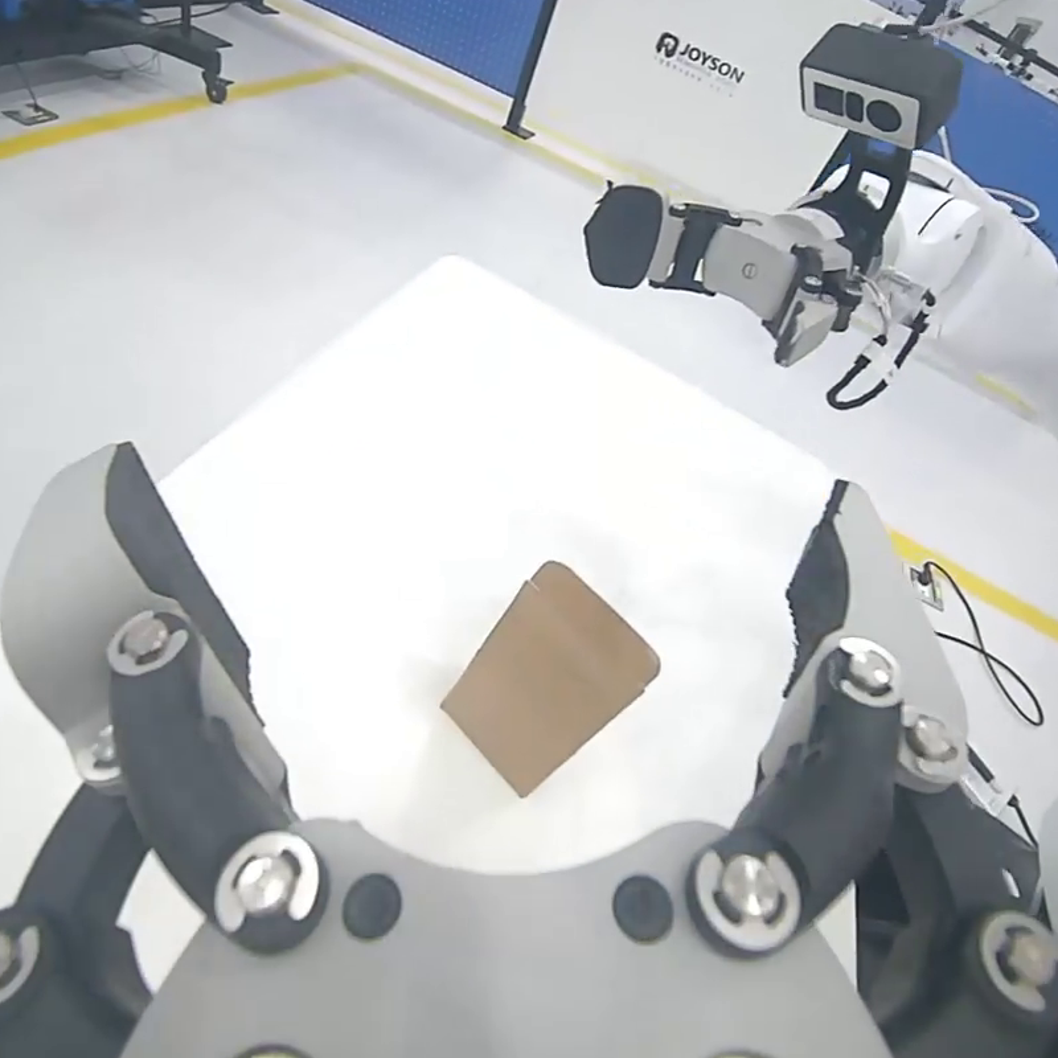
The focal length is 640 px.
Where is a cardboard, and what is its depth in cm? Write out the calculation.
Position in the image: (561, 660)
Edge pixels: (495, 625), (595, 733)
Size in the image = √((595 - 495)² + (733 - 625)²) = 147 px
Actual size ≈ 7.9 cm
Depth = focal length · actual size / size in the image = 640 · 7.9 / 147 = 34.4 cm
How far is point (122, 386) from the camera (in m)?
1.29
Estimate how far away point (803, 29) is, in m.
2.45
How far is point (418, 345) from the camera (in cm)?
68.8
